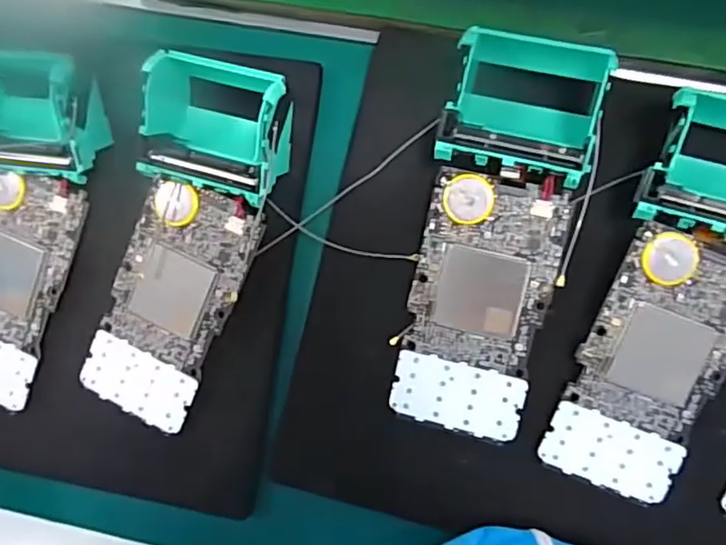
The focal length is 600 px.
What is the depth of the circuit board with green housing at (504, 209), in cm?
28.7
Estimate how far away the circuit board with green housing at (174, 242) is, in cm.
30.3
